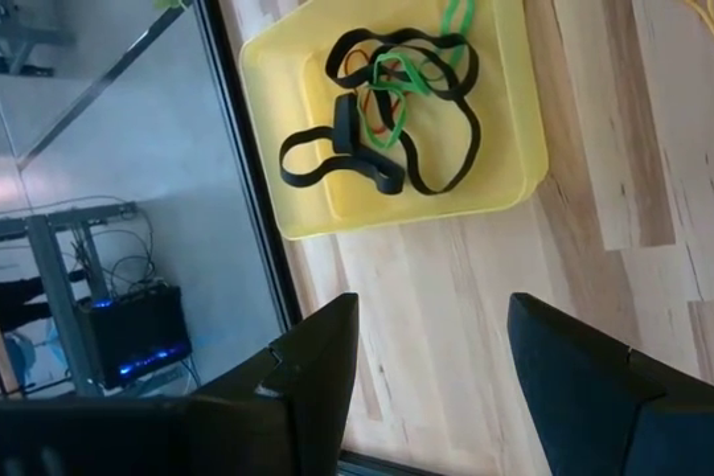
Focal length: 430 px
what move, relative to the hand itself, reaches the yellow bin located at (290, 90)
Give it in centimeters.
In gripper coordinates, the offset from the fingertips to the yellow bin located at (290, 90) is 12.9 centimetres left, 5.1 centimetres up and 37.1 centimetres forward.
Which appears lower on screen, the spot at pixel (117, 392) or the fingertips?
The spot at pixel (117, 392) is lower in the picture.
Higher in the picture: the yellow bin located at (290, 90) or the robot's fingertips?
In the picture, the yellow bin located at (290, 90) appears higher than the robot's fingertips.
